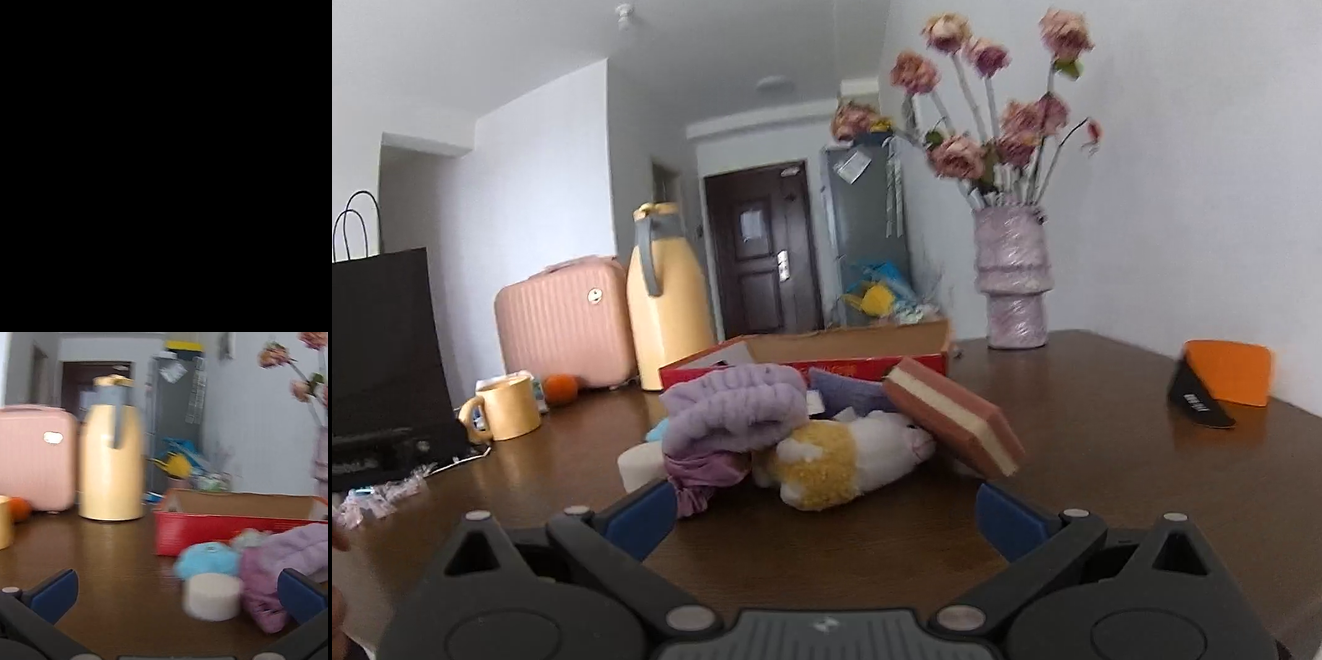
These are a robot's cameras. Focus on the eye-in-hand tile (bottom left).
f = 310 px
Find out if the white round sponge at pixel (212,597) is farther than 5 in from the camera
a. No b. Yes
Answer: b
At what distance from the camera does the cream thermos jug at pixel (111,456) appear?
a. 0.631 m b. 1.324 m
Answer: a
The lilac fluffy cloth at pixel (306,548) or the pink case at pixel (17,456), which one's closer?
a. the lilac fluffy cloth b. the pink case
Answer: a
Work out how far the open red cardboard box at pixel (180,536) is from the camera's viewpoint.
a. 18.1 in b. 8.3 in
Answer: a
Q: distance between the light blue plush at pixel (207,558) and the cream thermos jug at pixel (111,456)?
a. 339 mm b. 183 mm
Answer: a
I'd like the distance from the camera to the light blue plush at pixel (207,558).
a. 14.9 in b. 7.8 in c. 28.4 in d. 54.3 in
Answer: a
